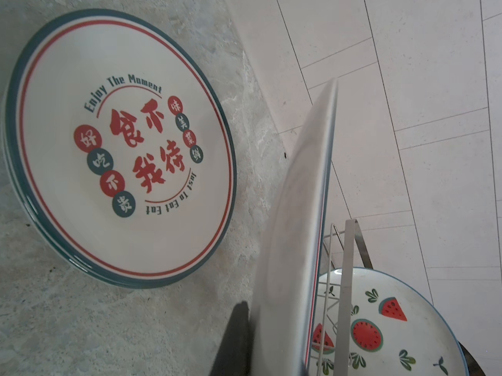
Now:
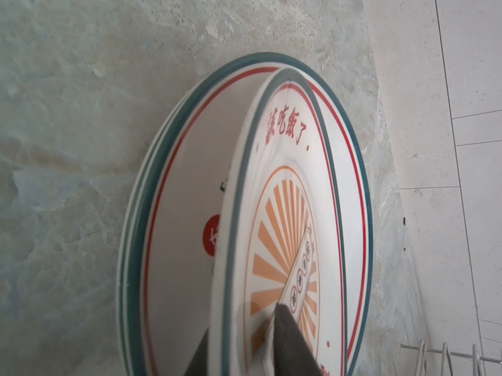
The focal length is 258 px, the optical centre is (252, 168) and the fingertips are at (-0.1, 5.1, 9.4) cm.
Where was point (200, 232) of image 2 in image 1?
[72, 136]
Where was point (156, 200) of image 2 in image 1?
[20, 100]
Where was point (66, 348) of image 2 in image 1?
out of view
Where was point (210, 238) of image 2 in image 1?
[81, 139]
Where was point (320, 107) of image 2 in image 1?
[166, 53]
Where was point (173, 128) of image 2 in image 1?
[24, 54]
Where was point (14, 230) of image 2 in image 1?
out of view
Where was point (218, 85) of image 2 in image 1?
[62, 28]
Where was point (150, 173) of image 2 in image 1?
[10, 83]
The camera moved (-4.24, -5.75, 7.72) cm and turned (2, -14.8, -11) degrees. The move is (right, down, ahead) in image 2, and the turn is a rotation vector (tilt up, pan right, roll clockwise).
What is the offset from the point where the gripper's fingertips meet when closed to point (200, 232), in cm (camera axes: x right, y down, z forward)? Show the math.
Match in image 1: (72, 136)
Lens distortion: small
Corrected for the turn = (72, 136) rotated by (-2, 14.8, 11) degrees = (165, 125)
Parallax in y = 125 - 232 = -107 px
Pixels from centre = 125 - 168 = -43 px
Depth = (focal length × move down - pixels from centre × move ahead) / parallax = (258 × (-5.75) - (-43) × 7.72) / (-107) = (-1483.5 - (-331.96)) / (-107) = -1151.54 / (-107) = 10.8 cm
Right of the camera ≈ -2.1 cm
Down from the camera ≈ 2.5 cm
Offset = (right, down, depth) - fingertips = (-2.1, 2.5, 10.8) - (-0.1, 5.1, 9.4) = (-2.0, -2.6, 1.4) cm
Between the fingers? no
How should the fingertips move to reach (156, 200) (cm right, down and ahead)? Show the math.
Match in image 1: (20, 100)
Lens distortion: small, but non-square pixels can throw off triangulation
Depth ≈ 8.5 cm
Right of the camera = (x - centre x) × depth / focal length = (156 - 252) × 8.5 / 258 = -3.2 cm
Down from the camera = (y - centre y) × depth / focal length = (200 - 168) × 8.5 / 258 = 1.1 cm
Offset = (right, down, depth) - fingertips = (-3.2, 1.1, 8.5) - (-0.1, 5.1, 9.4) = (-3.1, -4.0, -0.9) cm
Between the fingers? no
